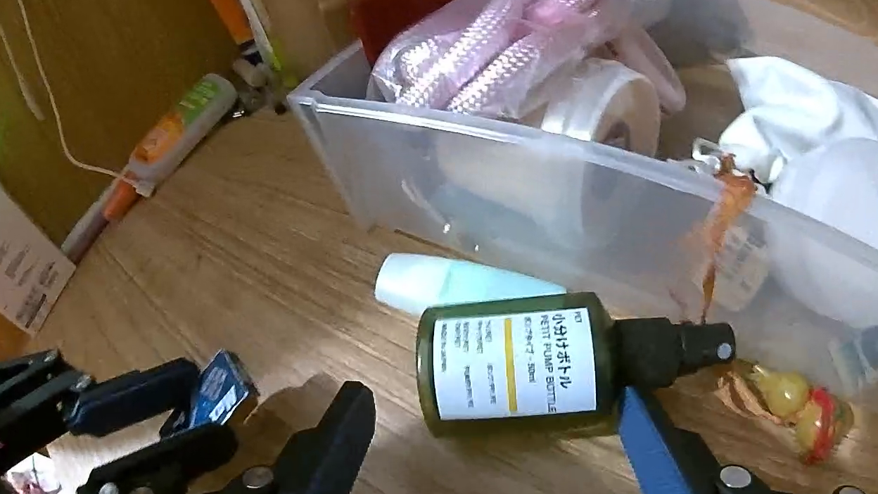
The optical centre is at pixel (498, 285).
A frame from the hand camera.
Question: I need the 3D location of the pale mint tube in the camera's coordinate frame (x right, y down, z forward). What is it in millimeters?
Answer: [-30, 1, 161]

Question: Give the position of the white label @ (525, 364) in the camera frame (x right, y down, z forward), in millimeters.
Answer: [8, 21, 108]

